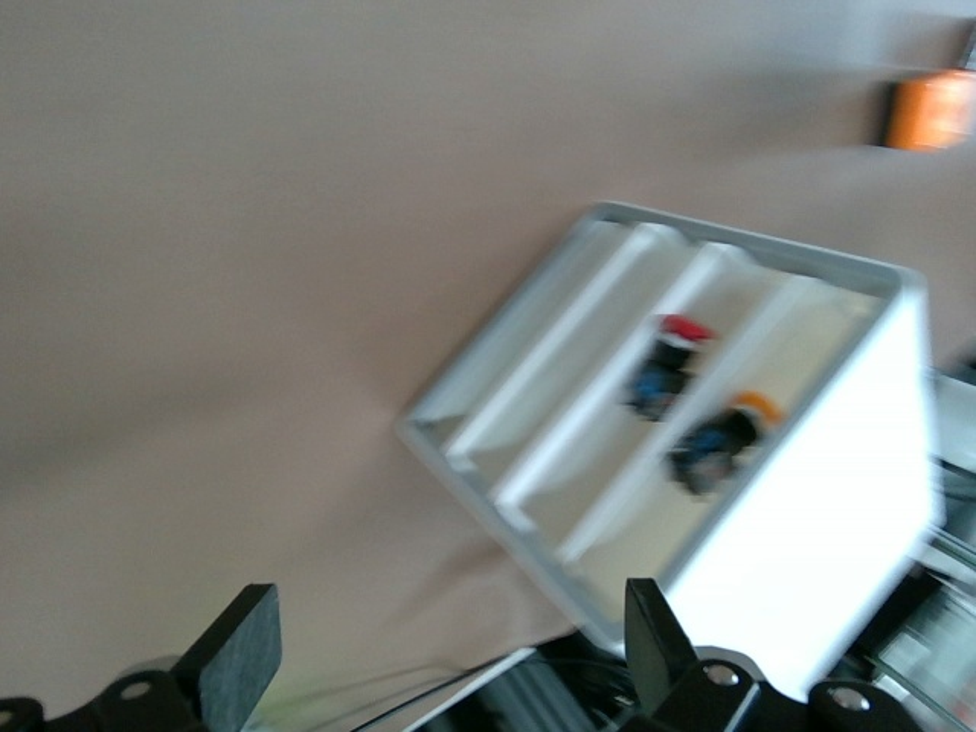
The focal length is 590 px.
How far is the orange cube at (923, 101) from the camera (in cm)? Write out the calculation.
Real span ≈ 9.1 cm
Opposite edges: (923, 73), (923, 150)
Span in pixels = 150 - 73 = 77 px
Depth = focal length · real span / span in pixels = 590 · 9.1 / 77 = 69.7 cm
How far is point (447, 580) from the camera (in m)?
0.67
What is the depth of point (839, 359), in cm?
34.5
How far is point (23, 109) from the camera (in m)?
0.32
